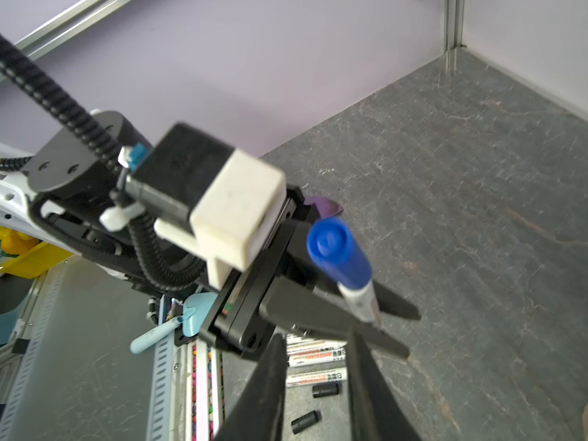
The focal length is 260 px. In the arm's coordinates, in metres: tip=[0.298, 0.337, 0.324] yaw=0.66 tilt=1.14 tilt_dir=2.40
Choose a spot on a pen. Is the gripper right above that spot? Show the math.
Pen: at (360, 301)
Spot straight below the gripper: (396, 391)
Gap right in the picture ~ 0.015 m (measured parallel to the ground, though from here the point appears left of the landing spot)
Gap up in the picture ~ 0.019 m
Picture right, in the arm's axes = (cos(yaw), sin(yaw)) = (cos(0.66), sin(0.66)) = (0.790, 0.613)
Picture up, in the arm's axes = (-sin(yaw), cos(yaw)) = (-0.613, 0.790)
Move = gap right * picture right + gap up * picture up = 0.015 * (0.790, 0.613) + 0.019 * (-0.613, 0.790) = (0.000, 0.024) m
New position = tip + move = (0.298, 0.337) + (0.000, 0.024) = (0.298, 0.361) m
Length of the move = sqrt(0.000**2 + 0.024**2) = 0.024 m
Lined up (within 0.02 m)? 0.024 >= 0.02, so no
